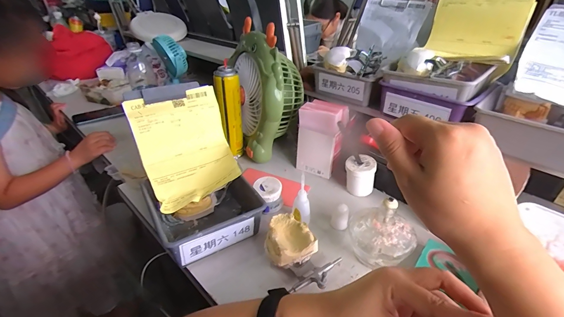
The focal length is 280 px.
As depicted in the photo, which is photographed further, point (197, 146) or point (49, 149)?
point (49, 149)

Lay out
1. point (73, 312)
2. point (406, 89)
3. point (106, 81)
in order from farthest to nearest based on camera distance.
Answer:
point (106, 81)
point (73, 312)
point (406, 89)

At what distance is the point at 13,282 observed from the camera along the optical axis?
0.699 m

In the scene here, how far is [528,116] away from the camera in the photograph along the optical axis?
50.0 cm

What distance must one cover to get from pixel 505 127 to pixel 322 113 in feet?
0.949

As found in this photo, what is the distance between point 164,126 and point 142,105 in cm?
4.8

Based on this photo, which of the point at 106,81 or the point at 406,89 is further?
the point at 106,81

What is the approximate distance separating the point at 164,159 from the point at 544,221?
0.603 m

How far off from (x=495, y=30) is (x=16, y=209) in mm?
1097

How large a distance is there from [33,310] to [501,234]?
107.5 cm

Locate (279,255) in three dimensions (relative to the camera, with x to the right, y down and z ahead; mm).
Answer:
(-4, 131, 380)

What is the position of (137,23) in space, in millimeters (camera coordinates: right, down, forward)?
(-720, -675, 1396)

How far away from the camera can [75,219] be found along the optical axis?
817 mm

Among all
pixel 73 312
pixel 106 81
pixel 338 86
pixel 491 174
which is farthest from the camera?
pixel 106 81

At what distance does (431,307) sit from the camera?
0.220m

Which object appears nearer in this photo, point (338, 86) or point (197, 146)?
point (197, 146)

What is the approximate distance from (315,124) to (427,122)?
1.200ft

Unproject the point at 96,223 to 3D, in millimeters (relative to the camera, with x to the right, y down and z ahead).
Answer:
(-570, 202, 862)

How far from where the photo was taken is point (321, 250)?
44.2 centimetres

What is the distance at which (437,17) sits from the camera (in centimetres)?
58.6

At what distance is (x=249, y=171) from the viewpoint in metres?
0.624

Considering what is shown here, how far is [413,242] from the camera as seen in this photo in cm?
39.0

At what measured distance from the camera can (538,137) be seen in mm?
404
